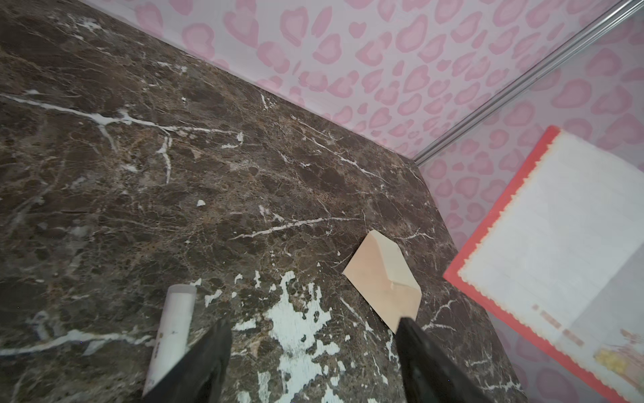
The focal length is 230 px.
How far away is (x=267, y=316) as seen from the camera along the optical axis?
0.272m

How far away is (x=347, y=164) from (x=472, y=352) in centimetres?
47.7

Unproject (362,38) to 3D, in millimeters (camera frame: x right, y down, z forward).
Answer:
(106, -329, 488)

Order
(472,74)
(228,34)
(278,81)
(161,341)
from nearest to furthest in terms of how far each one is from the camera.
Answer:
(161,341) < (228,34) < (278,81) < (472,74)

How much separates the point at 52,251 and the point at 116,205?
59 millimetres

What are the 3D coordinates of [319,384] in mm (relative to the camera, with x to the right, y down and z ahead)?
(8, 207, 271)

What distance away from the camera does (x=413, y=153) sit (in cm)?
86.7

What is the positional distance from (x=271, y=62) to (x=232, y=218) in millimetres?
352

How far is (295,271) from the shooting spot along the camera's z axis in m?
0.325

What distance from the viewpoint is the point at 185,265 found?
24.8 centimetres

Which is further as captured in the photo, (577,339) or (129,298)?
(129,298)

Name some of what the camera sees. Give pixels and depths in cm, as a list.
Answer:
- envelope (385,279): 40.8 cm

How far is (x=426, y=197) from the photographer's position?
0.750 m

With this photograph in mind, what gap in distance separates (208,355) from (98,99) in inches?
13.68

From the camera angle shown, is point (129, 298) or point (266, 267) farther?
point (266, 267)

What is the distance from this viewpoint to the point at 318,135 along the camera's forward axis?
535 millimetres

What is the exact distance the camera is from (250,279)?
0.924 feet

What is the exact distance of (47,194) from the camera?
0.208 m
